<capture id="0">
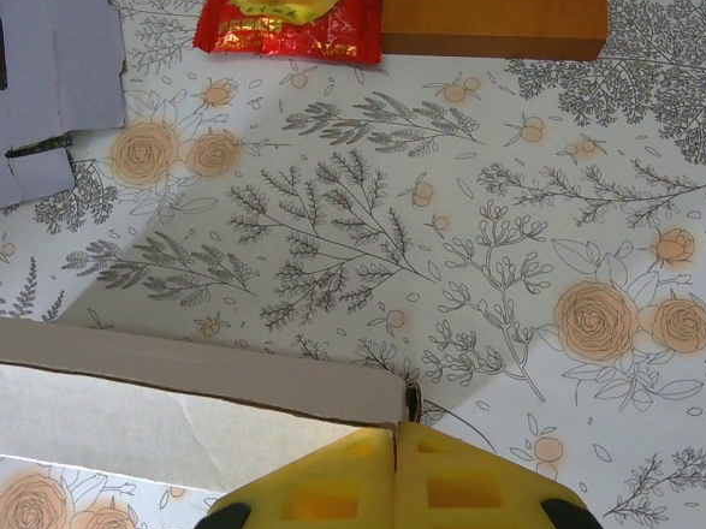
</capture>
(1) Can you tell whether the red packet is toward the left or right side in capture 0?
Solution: left
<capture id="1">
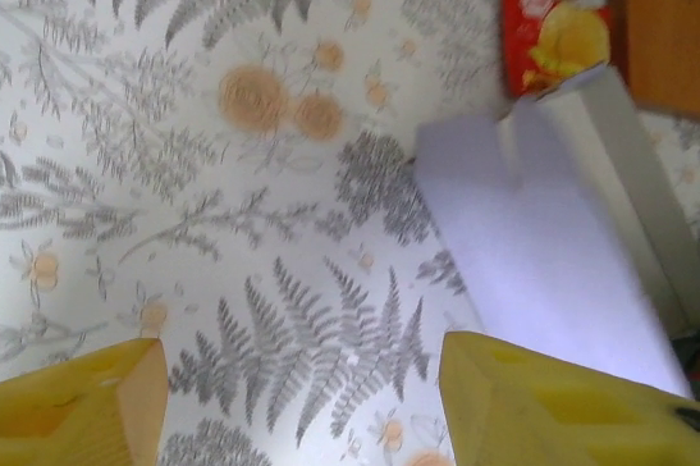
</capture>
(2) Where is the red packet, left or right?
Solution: right
